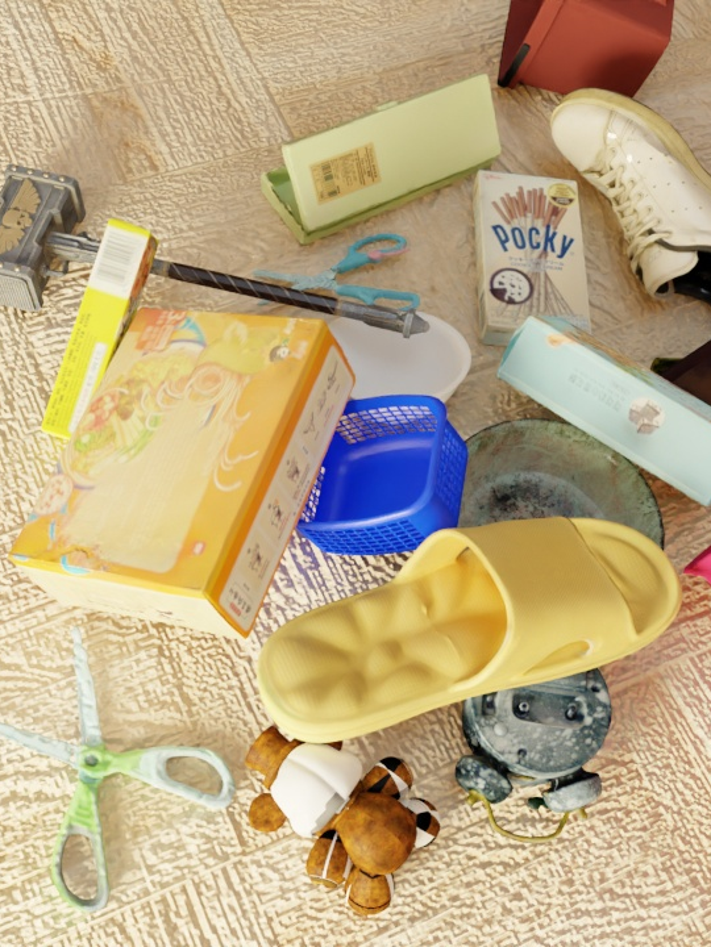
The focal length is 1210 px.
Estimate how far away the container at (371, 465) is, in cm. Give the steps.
Endpoints: (302, 513), (459, 513)
True size ≈ 10.2 cm
Size in the image = 459 - 302 = 157 px
Depth = focal length · true size / size in the image = 1210 · 10.2 / 157 = 78.6 cm
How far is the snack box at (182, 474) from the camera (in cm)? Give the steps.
Endpoints: (252, 314), (123, 616)
True size ≈ 20.5 cm
Size in the image = √((252 - 123)² + (616 - 314)²) = 328 px
Depth = focal length · true size / size in the image = 1210 · 20.5 / 328 = 75.6 cm
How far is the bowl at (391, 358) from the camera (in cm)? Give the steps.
Endpoints: (342, 351), (471, 351)
True size ≈ 9.0 cm
Size in the image = 471 - 342 = 129 px
Depth = focal length · true size / size in the image = 1210 · 9.0 / 129 = 84.4 cm
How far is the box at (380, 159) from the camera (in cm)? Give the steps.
Endpoints: (267, 200), (494, 103)
True size ≈ 19.1 cm
Size in the image = √((494 - 267)² + (200 - 103)²) = 247 px
Depth = focal length · true size / size in the image = 1210 · 19.1 / 247 = 93.6 cm
